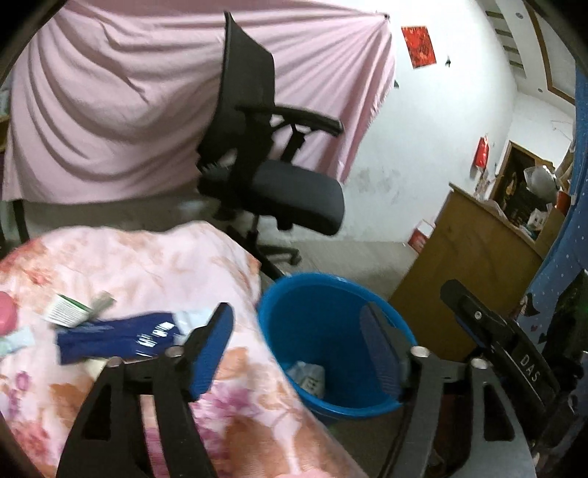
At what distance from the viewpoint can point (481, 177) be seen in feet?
7.12

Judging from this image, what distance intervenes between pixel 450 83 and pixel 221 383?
86.34 inches

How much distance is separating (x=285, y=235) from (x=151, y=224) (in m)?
0.79

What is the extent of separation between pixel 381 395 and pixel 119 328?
350 mm

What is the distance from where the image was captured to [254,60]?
0.54m

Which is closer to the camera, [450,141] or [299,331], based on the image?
[299,331]

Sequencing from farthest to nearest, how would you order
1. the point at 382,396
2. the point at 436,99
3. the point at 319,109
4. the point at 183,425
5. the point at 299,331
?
the point at 436,99
the point at 319,109
the point at 299,331
the point at 382,396
the point at 183,425

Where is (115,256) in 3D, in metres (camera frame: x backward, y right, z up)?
(-0.197, -0.204, -0.010)

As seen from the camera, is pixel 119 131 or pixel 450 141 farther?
pixel 450 141

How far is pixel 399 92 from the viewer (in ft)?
3.48

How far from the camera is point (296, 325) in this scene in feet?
1.41

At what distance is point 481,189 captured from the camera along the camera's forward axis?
2341 mm

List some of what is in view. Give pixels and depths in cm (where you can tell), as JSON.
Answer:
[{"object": "hanging pink sheet", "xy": [110, 110]}, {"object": "dark blue packet", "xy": [118, 336], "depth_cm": 12.4}, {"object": "blue bin", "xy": [316, 324], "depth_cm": 44.5}, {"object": "black office chair", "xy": [279, 177], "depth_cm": 65.6}, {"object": "green-and-white box", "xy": [68, 311]}, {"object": "floral cloth", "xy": [147, 265], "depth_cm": 21.0}]

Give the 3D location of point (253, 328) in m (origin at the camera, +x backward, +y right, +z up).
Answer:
(-0.205, -0.040, -0.077)

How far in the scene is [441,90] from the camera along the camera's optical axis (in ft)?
3.75

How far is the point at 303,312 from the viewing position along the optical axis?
414 millimetres

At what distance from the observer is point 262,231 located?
1271 millimetres

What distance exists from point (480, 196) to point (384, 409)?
360.4 cm
